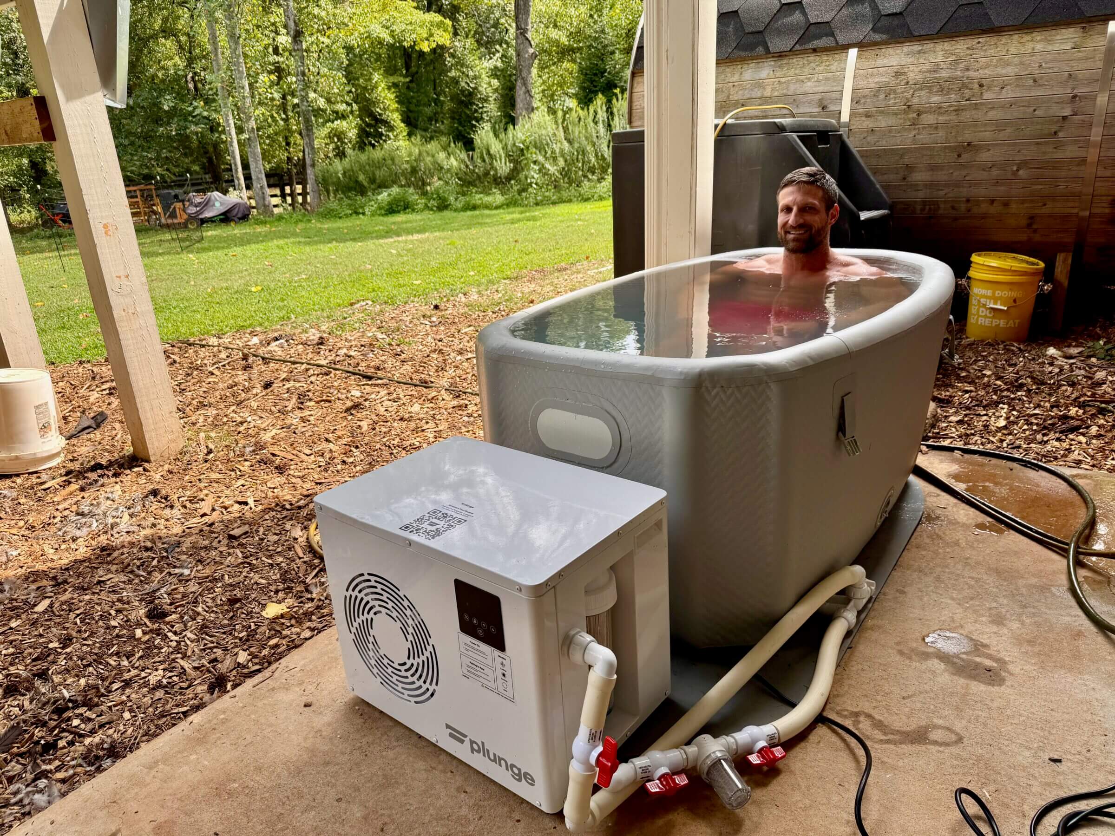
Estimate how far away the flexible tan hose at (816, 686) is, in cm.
134.0
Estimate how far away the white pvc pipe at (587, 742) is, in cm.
102.1
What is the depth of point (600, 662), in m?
1.012
